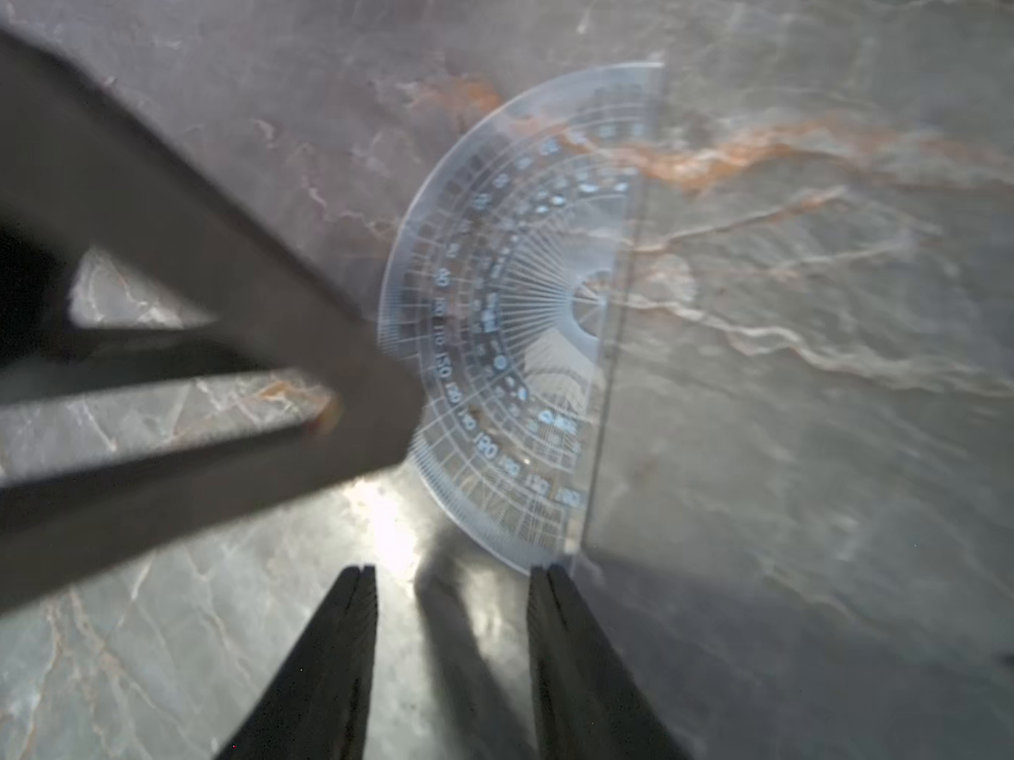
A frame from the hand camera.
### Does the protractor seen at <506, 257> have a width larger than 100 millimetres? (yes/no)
No.

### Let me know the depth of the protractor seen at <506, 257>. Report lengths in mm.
115 millimetres, roughly.

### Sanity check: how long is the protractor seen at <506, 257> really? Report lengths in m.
0.097 metres end to end.

